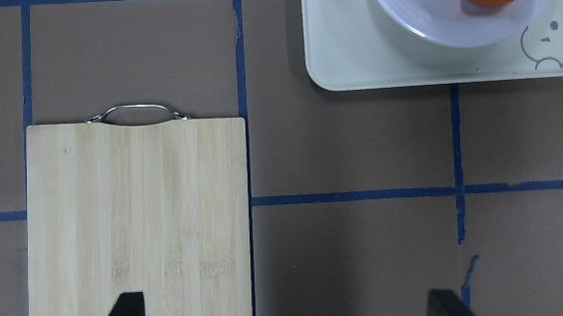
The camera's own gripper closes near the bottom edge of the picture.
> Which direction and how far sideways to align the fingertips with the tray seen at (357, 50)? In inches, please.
4.4 in right, more or less.
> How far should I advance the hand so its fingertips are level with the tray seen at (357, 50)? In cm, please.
Roughly 37.9 cm.
